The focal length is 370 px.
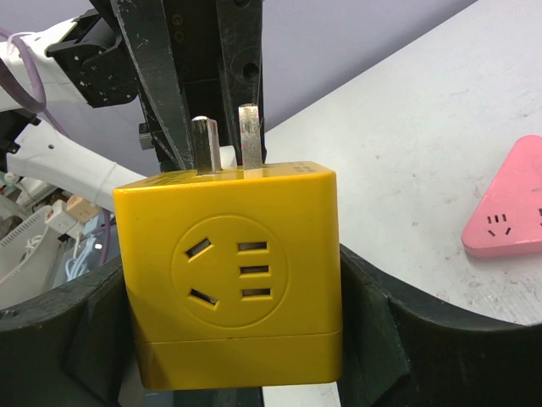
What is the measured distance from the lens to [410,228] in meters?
0.458

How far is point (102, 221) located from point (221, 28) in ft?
2.695

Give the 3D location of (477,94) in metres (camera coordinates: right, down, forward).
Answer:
(0.288, -0.152, 0.528)

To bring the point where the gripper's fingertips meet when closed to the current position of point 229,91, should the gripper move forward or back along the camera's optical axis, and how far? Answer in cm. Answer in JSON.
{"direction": "forward", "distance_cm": 2.9}

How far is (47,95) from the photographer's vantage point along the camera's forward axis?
0.320 meters

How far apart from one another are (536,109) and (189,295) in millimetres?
525

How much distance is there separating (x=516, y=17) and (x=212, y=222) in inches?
27.01

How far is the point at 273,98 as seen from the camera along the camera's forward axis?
75.2cm

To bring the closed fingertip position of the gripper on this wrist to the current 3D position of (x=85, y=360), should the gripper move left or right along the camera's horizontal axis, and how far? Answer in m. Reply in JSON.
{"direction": "left", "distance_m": 0.028}

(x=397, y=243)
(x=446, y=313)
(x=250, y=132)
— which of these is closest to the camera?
(x=446, y=313)

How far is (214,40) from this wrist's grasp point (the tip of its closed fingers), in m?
0.108

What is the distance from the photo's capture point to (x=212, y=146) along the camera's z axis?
114 mm

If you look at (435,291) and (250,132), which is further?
(435,291)

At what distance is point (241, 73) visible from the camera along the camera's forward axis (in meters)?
0.177

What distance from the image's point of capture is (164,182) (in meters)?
0.099

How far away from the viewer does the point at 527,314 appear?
343 millimetres

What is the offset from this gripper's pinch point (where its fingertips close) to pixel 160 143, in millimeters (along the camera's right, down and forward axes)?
(-50, -52, 54)

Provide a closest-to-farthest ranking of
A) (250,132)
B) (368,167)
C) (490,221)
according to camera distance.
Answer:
(250,132), (490,221), (368,167)

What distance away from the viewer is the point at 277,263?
0.307 ft

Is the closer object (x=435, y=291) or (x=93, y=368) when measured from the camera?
(x=93, y=368)

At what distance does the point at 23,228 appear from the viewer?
4.007ft

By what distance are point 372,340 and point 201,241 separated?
0.049 m

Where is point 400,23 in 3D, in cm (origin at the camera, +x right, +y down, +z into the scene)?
(23.7, -33.2, 68.7)

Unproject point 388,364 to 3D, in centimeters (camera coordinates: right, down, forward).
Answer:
(2.5, 3.5, 8.1)

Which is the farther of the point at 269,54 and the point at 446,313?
the point at 269,54

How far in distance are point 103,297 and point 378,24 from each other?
731mm

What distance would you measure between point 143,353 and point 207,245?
0.116 ft
